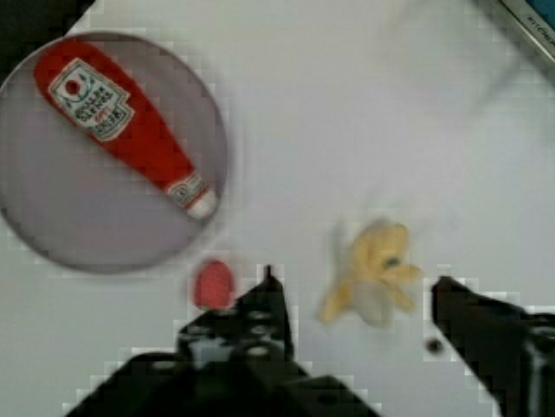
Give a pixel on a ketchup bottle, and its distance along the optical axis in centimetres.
(125, 122), 51.7 cm
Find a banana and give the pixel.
I'd need a view that shows the banana, and this one doesn't.
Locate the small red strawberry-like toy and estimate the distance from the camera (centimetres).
(214, 284), 55.7 cm
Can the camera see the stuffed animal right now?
Yes
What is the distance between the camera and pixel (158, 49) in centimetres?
Approximately 56.8 cm
